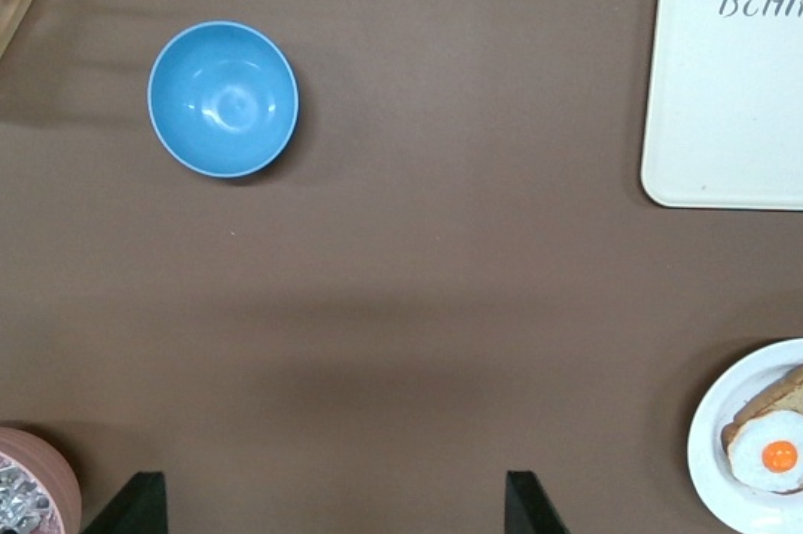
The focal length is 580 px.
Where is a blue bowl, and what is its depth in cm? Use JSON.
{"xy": [223, 85], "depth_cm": 54.3}
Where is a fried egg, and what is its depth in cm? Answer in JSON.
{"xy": [777, 451], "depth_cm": 57.3}
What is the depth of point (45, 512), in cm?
59.9
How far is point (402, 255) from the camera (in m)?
0.58
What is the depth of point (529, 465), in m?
0.61
